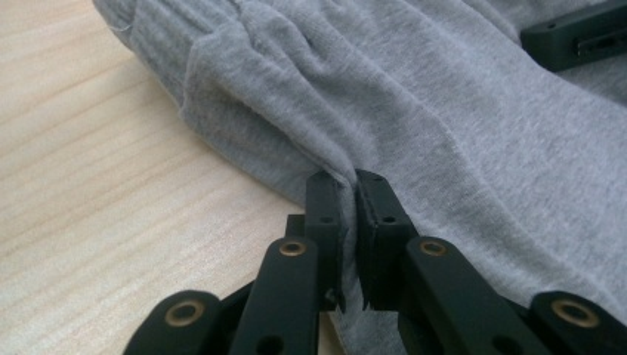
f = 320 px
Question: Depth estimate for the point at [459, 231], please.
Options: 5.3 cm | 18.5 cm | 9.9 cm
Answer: 9.9 cm

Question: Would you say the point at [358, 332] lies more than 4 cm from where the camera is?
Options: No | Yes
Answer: Yes

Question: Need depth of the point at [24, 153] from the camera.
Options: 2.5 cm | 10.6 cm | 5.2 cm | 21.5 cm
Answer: 10.6 cm

